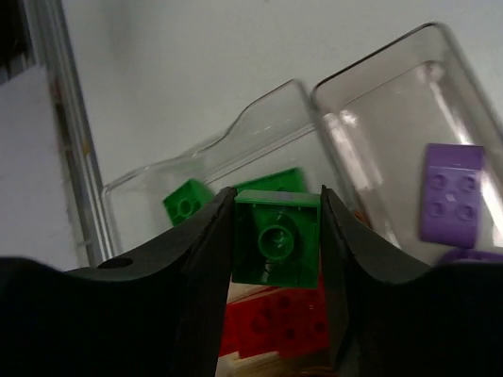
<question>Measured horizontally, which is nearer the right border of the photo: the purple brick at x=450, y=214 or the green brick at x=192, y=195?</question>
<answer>the purple brick</answer>
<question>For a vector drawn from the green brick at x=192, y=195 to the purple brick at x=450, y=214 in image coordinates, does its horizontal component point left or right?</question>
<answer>right</answer>
